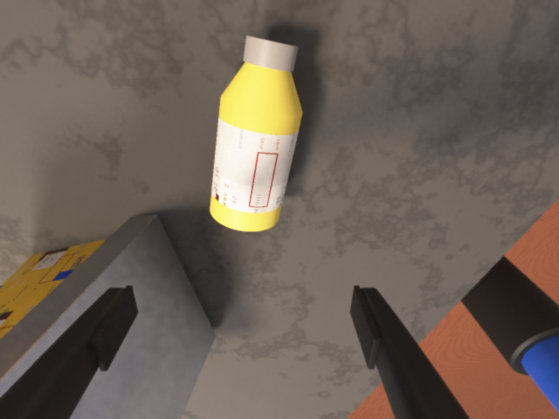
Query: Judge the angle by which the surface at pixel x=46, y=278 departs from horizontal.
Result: 90 degrees
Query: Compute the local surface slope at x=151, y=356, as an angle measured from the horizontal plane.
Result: 75 degrees
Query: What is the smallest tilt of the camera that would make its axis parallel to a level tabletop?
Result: 60 degrees
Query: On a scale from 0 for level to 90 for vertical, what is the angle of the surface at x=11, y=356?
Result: 90 degrees
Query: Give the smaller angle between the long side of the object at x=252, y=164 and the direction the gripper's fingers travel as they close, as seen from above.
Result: 80 degrees
